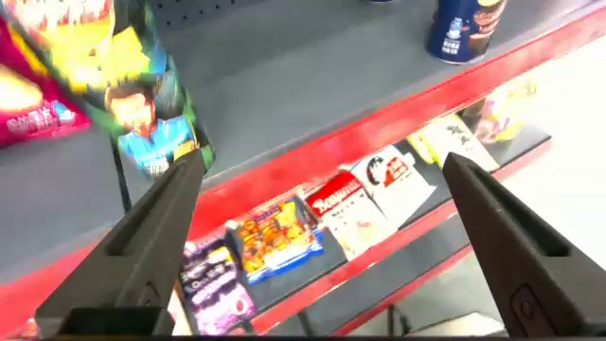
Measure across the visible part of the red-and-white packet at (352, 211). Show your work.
Actual span ~ 11.1 cm
Endpoints: (330, 229), (370, 199)
Span in pixels = sqrt((370 - 330)**2 + (229 - 199)**2) = 50 px
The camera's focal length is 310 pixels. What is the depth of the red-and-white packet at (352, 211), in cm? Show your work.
Depth = focal length * actual span / span in pixels = 310 * 11.1 / 50 = 68.8 cm
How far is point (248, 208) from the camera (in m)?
0.280
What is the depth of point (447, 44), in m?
0.324
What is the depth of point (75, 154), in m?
0.309
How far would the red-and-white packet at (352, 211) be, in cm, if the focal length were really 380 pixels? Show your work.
Depth = focal length * actual span / span in pixels = 380 * 11.1 / 50 = 84.4 cm
